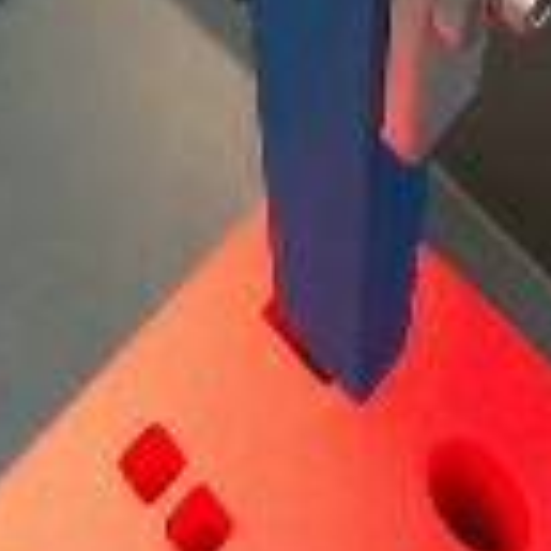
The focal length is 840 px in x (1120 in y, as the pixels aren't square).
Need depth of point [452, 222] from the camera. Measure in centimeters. 38.5
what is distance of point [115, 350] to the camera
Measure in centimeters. 36.9
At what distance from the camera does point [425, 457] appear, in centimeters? 28.6
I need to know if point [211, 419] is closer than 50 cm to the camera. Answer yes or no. yes
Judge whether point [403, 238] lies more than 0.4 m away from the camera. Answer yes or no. no
